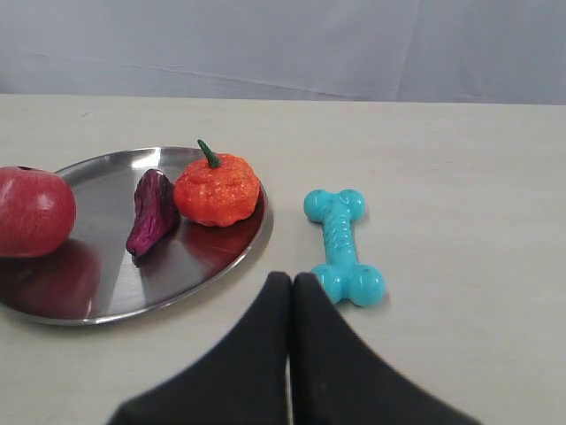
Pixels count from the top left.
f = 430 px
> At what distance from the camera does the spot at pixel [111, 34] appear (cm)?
Roughly 75.3 centimetres from the viewpoint.
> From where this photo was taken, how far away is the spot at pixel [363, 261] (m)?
Around 0.381 metres.
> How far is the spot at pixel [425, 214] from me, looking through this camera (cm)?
Roughly 43.3 centimetres from the viewpoint.
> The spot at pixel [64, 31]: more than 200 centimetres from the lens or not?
no
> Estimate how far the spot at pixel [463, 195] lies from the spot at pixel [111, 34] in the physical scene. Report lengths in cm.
That's roughly 62.7 centimetres.
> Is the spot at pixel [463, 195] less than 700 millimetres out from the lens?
yes
